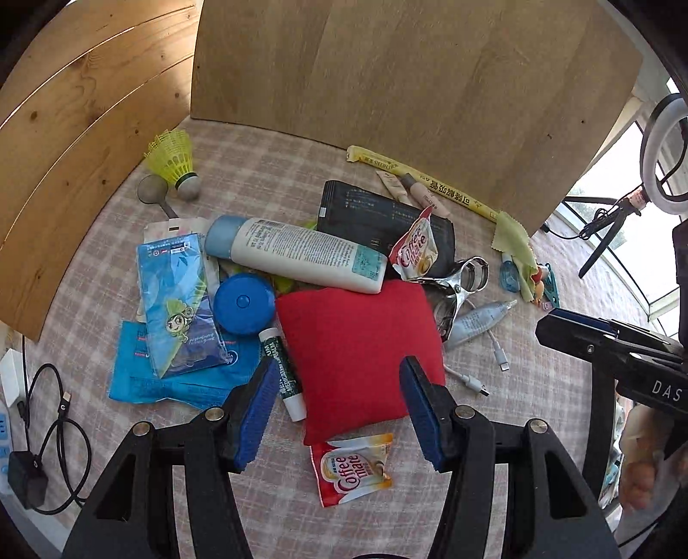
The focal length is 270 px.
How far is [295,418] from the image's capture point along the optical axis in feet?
0.539

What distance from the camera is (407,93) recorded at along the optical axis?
0.225 metres

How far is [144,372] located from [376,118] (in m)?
0.337

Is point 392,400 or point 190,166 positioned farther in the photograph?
point 190,166

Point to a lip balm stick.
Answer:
(282,370)

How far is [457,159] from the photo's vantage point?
274 mm

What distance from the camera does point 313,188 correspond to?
26.1 centimetres

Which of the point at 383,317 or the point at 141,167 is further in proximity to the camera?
the point at 141,167

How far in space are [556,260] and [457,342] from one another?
0.294 m

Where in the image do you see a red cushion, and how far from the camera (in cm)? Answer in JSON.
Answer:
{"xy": [357, 357], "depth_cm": 16.1}

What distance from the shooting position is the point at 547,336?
0.126 m

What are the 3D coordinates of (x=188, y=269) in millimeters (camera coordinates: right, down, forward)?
(-117, -17, 180)

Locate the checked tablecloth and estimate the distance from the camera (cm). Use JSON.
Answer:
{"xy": [258, 171], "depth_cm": 25.6}

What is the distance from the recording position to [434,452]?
63mm

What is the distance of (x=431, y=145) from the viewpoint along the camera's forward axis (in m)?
0.268

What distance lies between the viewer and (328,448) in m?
0.165

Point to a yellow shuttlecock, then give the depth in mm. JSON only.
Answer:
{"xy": [174, 156], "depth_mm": 197}

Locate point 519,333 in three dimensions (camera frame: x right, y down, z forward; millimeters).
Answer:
(206, 49, 252)

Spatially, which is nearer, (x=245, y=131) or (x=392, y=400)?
(x=392, y=400)

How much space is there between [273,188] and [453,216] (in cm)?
21.4

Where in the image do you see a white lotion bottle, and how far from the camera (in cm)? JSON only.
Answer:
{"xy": [301, 253], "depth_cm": 18.3}

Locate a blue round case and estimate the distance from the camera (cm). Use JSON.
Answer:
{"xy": [244, 302], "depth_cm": 18.3}

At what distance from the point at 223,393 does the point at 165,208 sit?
18.5cm
